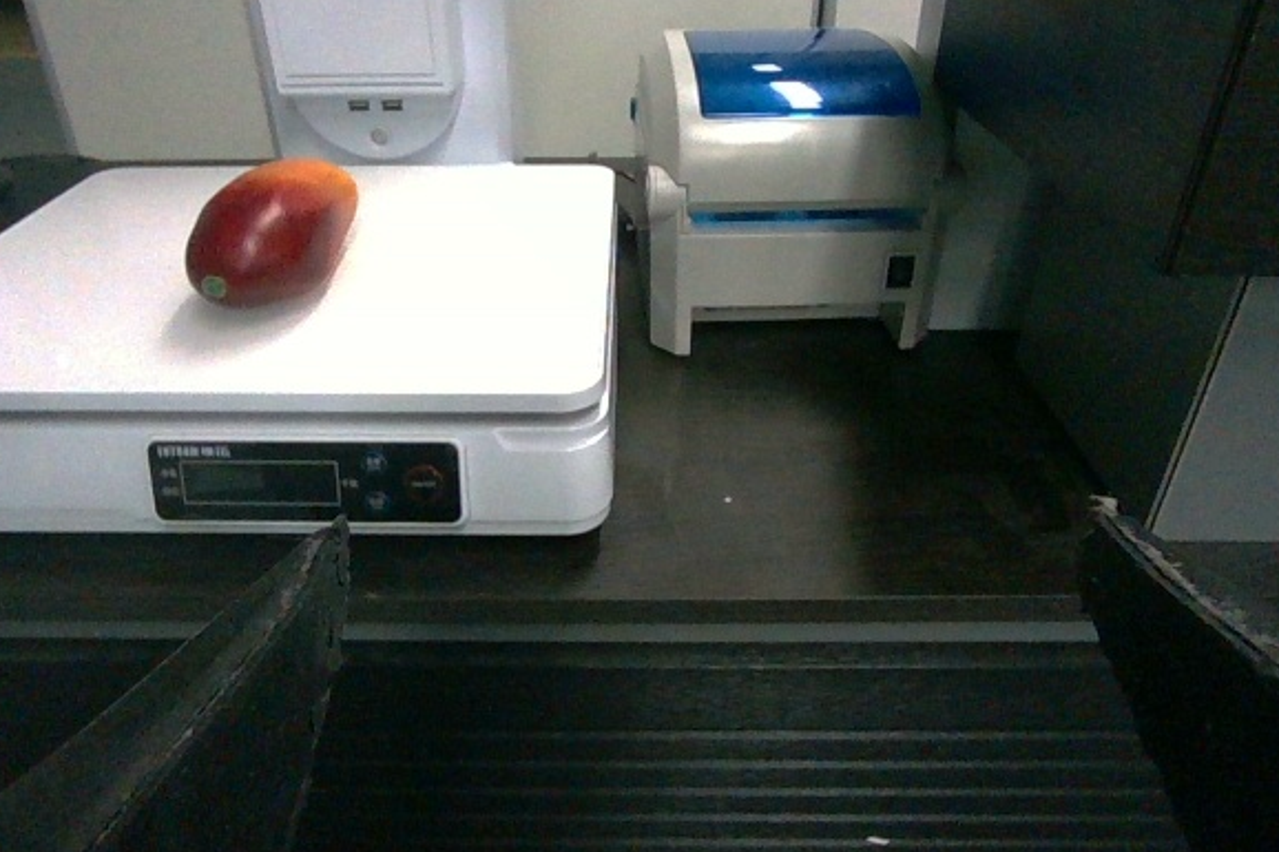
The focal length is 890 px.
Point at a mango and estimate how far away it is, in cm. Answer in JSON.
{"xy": [271, 231], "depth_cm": 39.3}
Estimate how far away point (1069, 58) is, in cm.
34.9
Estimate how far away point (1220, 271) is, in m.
0.294
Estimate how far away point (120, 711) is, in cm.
7.2
